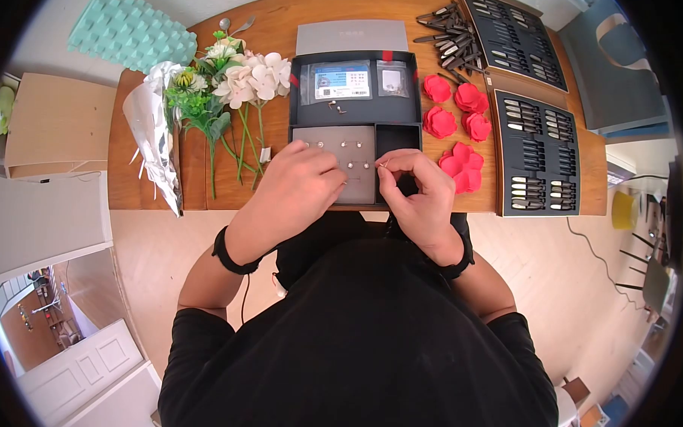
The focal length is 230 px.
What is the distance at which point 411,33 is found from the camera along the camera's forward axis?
12.64 inches

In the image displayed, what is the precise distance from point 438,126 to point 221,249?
366mm

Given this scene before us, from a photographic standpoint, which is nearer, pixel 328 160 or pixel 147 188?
pixel 328 160

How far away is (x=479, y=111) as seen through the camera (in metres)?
0.313

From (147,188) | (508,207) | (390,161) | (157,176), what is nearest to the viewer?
(390,161)

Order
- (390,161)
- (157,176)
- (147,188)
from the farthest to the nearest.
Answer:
1. (147,188)
2. (157,176)
3. (390,161)

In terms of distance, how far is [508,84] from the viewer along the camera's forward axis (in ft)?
0.960

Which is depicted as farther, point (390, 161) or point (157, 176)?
point (157, 176)

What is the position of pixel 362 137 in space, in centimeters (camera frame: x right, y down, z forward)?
(3.1, -11.2, 33.0)

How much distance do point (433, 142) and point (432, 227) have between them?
16.0 centimetres

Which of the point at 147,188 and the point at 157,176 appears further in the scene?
the point at 147,188

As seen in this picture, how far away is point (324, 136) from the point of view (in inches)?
13.18

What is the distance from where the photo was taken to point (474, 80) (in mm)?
321

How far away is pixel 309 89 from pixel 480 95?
0.293m

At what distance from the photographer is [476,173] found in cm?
33.3

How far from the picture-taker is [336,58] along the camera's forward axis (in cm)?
33.6

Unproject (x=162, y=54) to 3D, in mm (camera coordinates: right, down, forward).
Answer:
(-354, -322, 275)

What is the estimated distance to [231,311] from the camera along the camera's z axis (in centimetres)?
38.3

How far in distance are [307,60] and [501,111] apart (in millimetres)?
349

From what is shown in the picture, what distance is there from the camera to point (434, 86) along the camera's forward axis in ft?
1.051

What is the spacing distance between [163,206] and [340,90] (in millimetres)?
463

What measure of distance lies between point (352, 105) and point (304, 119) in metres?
0.083

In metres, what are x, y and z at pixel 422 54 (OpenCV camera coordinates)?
(0.147, -0.282, 0.325)
